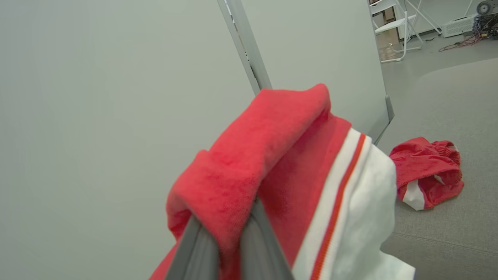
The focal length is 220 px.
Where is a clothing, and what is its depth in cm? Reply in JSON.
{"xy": [430, 182], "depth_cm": 44.4}
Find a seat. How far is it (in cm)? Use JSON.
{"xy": [403, 20], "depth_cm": 265.0}
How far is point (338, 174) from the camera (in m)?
0.13
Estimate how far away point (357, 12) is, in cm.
107.5
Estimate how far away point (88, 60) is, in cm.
41.0
